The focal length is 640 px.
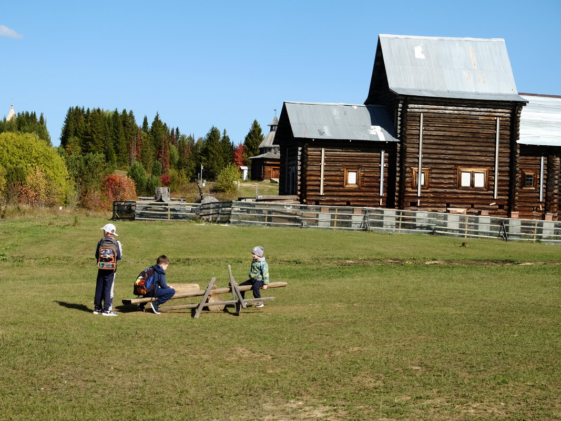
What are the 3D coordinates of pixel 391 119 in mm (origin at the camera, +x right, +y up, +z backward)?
(7676, 6285, -44296)

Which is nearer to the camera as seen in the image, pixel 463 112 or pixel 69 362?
pixel 69 362

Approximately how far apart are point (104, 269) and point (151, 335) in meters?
2.31

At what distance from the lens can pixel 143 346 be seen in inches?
425

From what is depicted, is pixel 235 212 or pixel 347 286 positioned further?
pixel 235 212

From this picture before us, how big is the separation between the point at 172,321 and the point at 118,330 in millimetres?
1512

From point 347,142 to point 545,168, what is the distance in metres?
14.9

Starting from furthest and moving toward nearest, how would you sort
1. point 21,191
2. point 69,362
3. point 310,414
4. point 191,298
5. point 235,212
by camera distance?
point 21,191 > point 235,212 > point 191,298 > point 69,362 > point 310,414

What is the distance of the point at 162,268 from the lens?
13.9 meters

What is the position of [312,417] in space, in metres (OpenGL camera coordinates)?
(0.38, -2.47, -7.67)

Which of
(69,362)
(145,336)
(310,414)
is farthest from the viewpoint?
(145,336)

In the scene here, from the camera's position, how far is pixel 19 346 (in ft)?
33.9

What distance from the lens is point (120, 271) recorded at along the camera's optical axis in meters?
22.3

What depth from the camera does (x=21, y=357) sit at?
9.66m

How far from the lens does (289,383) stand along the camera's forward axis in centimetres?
891

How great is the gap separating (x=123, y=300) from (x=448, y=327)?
6.78 meters

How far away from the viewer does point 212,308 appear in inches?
583

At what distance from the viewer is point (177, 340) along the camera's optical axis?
37.0ft

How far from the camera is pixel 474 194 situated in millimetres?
42842

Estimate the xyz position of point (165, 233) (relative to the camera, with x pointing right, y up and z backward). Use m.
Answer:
(-5.69, -1.13, -31.53)

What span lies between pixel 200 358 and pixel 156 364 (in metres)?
0.76

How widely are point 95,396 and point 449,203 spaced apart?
37.4 metres

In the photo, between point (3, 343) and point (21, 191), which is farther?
point (21, 191)
